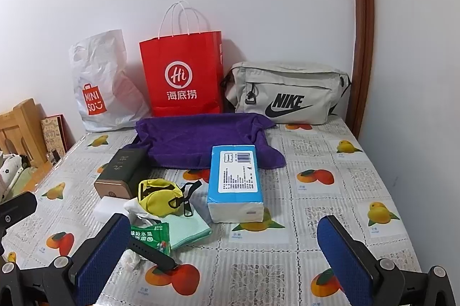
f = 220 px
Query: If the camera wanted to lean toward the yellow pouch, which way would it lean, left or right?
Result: Left
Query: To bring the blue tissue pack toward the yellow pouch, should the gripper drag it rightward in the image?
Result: No
